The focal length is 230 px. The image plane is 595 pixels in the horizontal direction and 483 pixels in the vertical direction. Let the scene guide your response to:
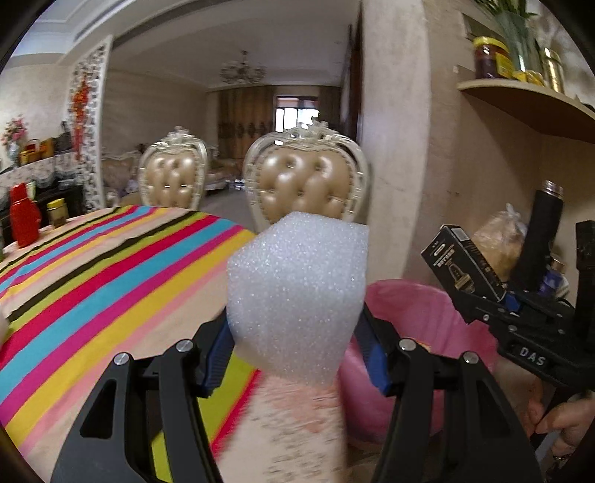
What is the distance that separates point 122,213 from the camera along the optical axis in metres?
0.681

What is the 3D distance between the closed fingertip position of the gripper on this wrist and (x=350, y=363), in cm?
13.0

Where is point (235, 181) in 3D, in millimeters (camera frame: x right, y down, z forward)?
(-1372, -1387, 4802)

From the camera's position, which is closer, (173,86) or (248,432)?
(248,432)

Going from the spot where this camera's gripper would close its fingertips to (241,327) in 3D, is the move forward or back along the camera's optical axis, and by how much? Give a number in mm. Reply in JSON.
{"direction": "back", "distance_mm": 38}

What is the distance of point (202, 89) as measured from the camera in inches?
164.94

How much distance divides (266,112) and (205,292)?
544.9cm

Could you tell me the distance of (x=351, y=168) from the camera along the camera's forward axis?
0.893 m

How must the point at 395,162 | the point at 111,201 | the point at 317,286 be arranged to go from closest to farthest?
the point at 317,286 < the point at 395,162 < the point at 111,201

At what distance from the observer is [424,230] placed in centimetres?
42.1

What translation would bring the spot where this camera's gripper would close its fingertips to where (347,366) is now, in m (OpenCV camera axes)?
(0.053, 0.093, 0.080)

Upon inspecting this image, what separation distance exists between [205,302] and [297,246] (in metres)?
0.254

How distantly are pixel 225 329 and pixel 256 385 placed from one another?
0.144 m

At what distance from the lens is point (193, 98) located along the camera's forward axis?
4.001m

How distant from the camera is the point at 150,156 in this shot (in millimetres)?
1151

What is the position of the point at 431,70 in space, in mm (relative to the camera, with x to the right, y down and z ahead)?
(261, -338, 288)

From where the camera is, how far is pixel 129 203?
7.002 ft

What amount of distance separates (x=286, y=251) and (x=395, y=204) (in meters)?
0.549

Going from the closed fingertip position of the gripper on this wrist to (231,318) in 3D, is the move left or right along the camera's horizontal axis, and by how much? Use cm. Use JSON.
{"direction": "left", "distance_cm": 2.8}

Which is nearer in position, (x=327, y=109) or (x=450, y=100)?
(x=450, y=100)

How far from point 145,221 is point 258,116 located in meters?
5.129

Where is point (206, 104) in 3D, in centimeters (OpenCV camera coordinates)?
(-227.2, -348.4, 460.6)

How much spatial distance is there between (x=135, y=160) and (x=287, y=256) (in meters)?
3.859

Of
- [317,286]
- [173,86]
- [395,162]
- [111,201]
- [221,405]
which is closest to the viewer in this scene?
[317,286]

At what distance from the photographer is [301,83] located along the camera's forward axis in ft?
13.313

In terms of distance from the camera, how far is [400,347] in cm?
6.9

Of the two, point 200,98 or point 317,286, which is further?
point 200,98
